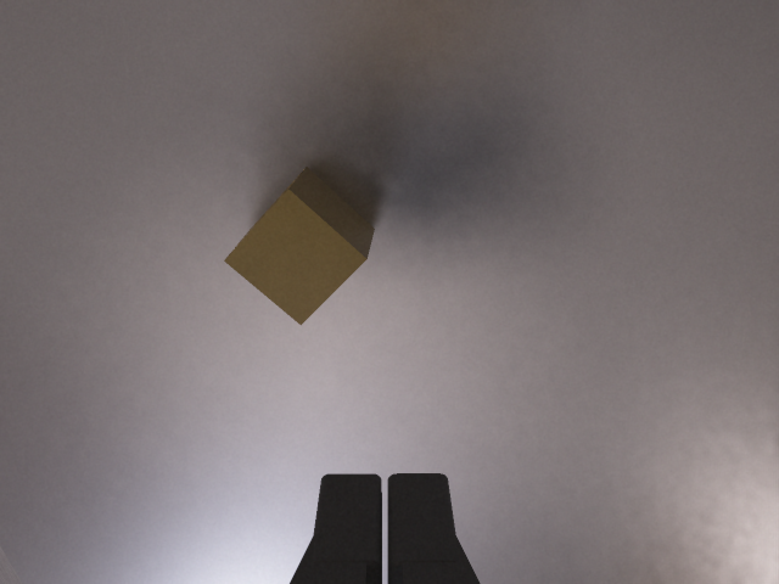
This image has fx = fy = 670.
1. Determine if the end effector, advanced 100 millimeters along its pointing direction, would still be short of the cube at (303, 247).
Nope
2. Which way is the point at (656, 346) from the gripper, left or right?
Right
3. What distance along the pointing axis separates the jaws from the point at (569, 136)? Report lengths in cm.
Approximately 8.3 centimeters
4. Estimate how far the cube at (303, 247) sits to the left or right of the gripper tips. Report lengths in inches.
Left by 0.8 inches
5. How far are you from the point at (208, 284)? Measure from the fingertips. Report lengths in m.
Approximately 0.106 meters
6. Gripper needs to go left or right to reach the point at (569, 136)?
Right
